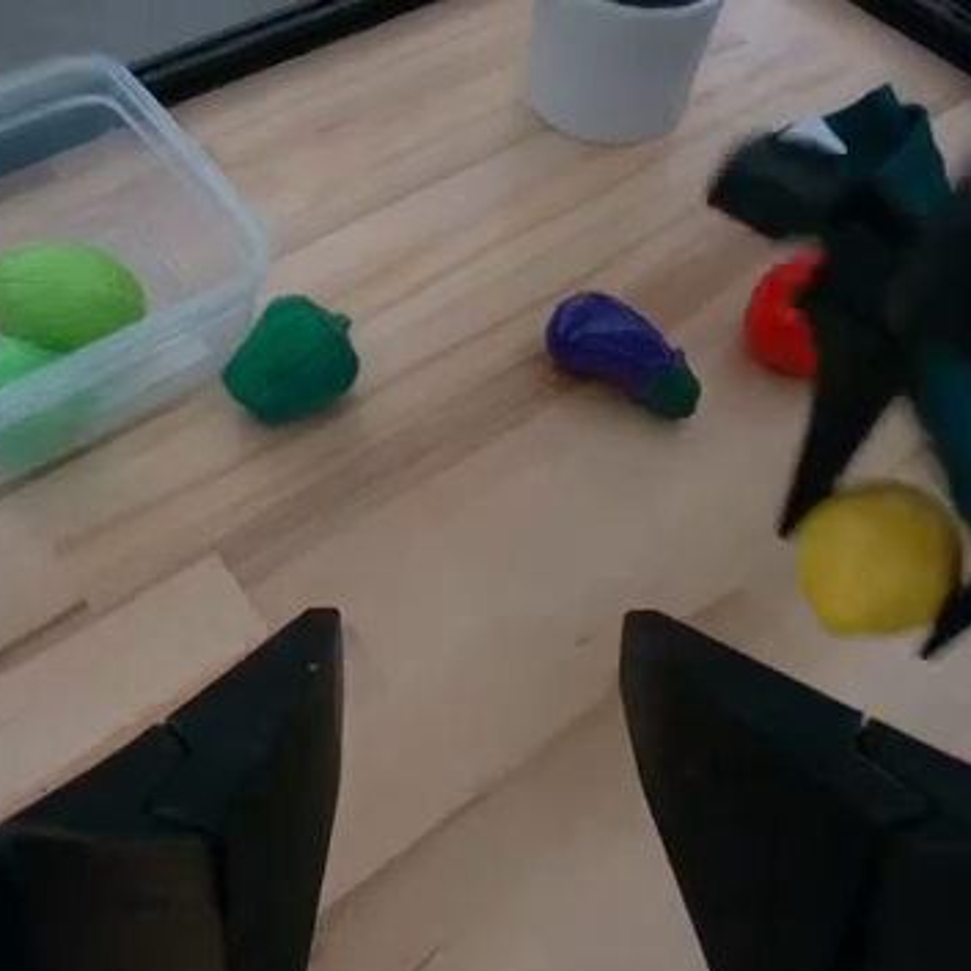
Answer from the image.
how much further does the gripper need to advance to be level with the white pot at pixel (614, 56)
41.0cm
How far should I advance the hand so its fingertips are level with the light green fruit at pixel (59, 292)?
27.4cm
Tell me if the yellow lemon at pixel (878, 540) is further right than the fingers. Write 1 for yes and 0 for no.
1
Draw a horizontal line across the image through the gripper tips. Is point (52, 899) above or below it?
below
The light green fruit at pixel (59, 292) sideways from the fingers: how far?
15.3cm left
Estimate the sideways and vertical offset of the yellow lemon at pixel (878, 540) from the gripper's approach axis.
11.8cm right and 3.6cm down
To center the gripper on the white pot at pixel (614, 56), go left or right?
right
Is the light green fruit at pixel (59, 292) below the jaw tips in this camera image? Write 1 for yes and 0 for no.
0
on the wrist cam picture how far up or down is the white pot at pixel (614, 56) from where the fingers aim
11.6cm up
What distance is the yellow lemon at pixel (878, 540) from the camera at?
24.0cm
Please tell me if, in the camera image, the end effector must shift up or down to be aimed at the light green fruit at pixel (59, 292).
up
